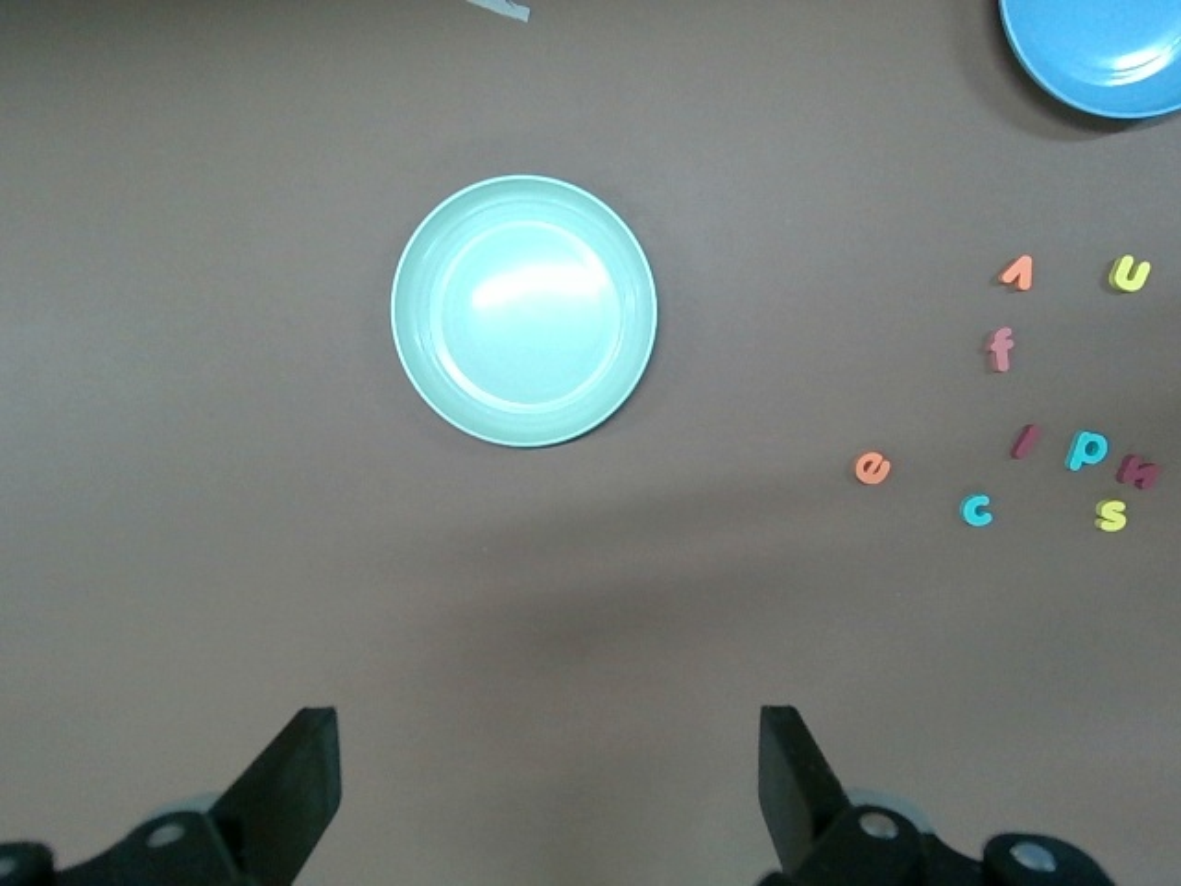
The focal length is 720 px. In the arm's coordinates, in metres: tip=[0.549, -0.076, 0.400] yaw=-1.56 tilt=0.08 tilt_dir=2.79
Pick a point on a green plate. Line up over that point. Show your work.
Green plate: pixel (526, 311)
Where the gripper would land: (597, 448)
Error right in the image ≈ -0.051 m
Error up in the image ≈ 0.107 m
Image right, in the arm's axes = (cos(yaw), sin(yaw)) = (cos(-1.56), sin(-1.56)) = (0.011, -1.000)
Image up, in the arm's axes = (-sin(yaw), cos(yaw)) = (1.000, 0.011)
Move = error right × image right + error up × image up = -0.051 × (0.011, -1.000) + 0.107 × (1.000, 0.011) = (0.106, 0.052) m
New position = tip + move = (0.549, -0.076) + (0.106, 0.052) = (0.655, -0.024) m
Distance to move = √(0.106² + 0.052²) = 0.118 m
Lined up already (within 0.02 m)? 0.118 ≥ 0.02, so no
